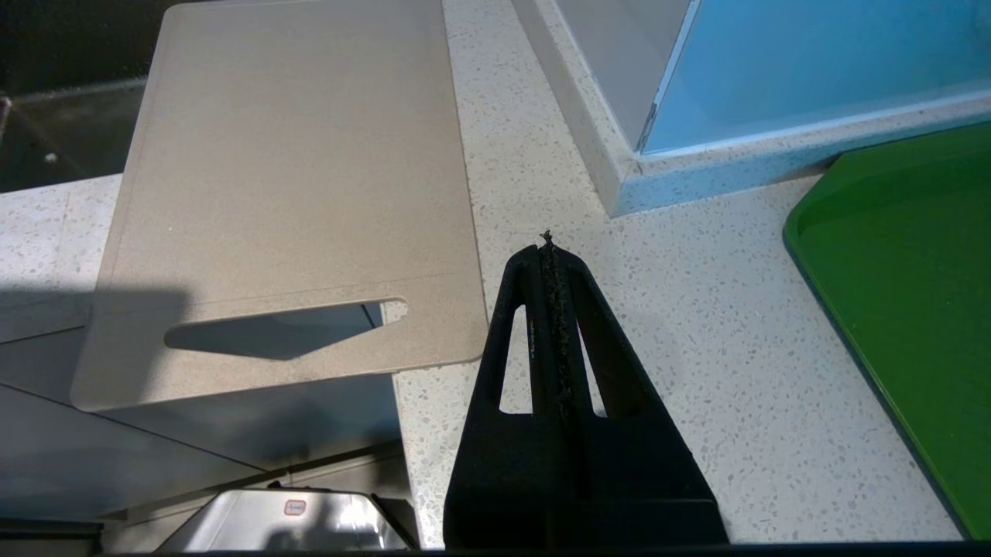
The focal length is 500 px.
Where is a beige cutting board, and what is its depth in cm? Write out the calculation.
Location: (294, 206)
Edge pixels: (115, 211), (463, 164)
Size in pixels = √((463 - 115)² + (211 - 164)²) = 351 px
Actual size ≈ 25.9 cm
Depth = focal length × actual size / size in pixels = 500 × 25.9 / 351 = 36.9 cm
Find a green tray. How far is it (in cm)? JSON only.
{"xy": [889, 223], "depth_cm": 36.7}
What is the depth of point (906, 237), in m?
0.361
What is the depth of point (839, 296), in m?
0.338
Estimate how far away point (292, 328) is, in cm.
32.6
